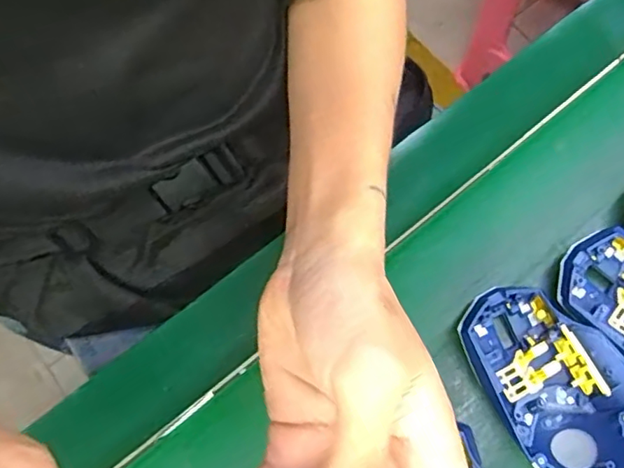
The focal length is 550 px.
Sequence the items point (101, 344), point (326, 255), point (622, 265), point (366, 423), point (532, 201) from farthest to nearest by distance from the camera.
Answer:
point (101, 344)
point (532, 201)
point (622, 265)
point (326, 255)
point (366, 423)

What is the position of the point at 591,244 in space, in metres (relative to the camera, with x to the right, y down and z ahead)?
(0.164, 0.006, 0.300)

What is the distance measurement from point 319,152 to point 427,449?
0.472ft

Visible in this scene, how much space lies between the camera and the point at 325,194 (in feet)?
0.817

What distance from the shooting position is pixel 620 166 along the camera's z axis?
343mm

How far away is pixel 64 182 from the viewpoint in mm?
311

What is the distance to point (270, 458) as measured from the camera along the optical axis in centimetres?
22.5

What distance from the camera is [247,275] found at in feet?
1.194

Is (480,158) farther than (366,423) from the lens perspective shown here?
Yes

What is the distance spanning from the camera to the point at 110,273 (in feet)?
1.306

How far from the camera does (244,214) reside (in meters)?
0.394

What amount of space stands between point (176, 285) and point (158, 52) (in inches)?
6.87

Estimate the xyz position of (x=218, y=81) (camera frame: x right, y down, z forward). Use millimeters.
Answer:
(-49, -86, 330)

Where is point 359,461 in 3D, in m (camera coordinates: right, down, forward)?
(0.015, 0.070, 0.171)

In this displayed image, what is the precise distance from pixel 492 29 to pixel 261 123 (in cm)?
78.0

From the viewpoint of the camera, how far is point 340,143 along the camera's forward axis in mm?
264

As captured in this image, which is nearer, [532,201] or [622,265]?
[622,265]

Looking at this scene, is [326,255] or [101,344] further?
[101,344]

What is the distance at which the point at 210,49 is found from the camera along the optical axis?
1.017 feet

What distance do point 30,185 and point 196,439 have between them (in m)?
0.168

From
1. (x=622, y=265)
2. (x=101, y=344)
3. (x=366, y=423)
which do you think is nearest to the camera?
(x=366, y=423)

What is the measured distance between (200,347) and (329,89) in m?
0.178

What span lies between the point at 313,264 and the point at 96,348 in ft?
0.846
